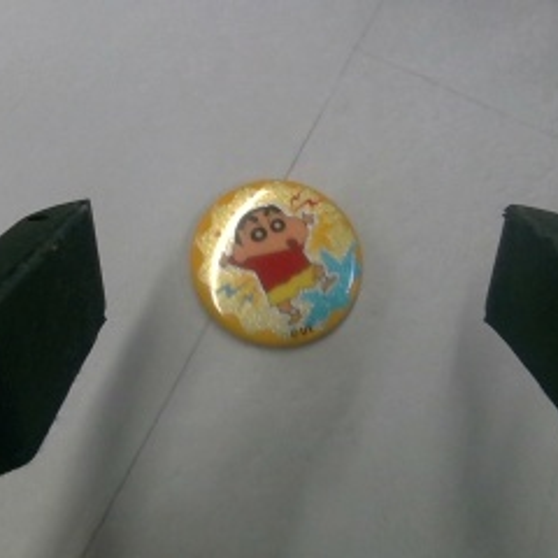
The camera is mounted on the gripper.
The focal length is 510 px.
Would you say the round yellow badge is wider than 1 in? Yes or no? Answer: Yes.
